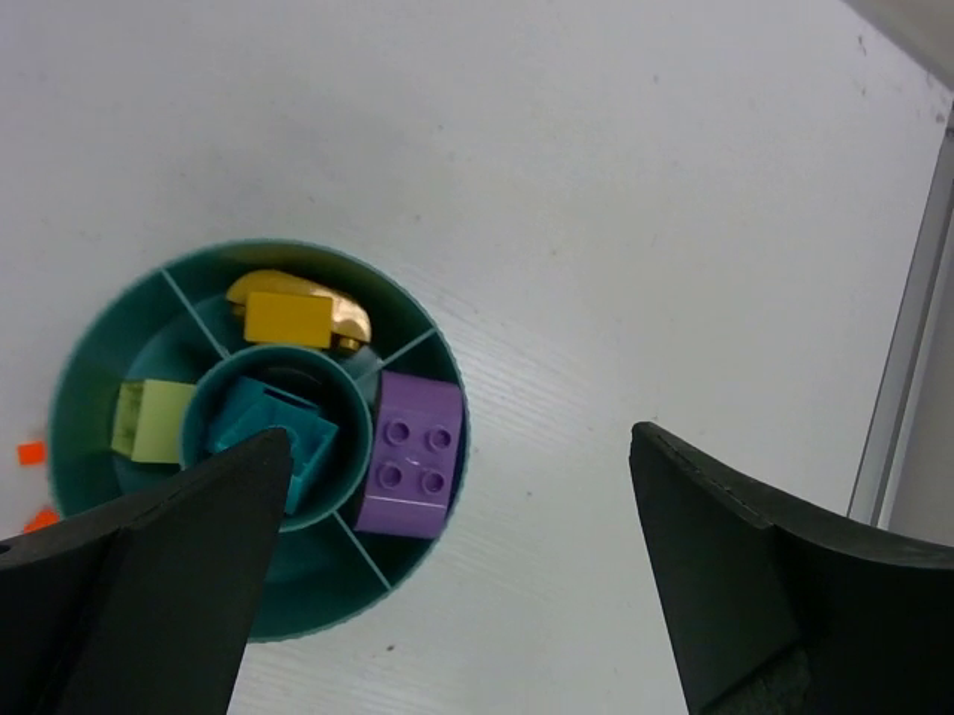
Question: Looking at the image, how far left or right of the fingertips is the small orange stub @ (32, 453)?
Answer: Left by 0.195 metres

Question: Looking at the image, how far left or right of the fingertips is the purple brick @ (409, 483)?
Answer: Left by 0.021 metres

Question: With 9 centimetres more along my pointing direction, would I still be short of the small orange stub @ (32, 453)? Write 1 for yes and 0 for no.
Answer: 0

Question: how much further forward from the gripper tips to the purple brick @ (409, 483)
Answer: 0.024 metres

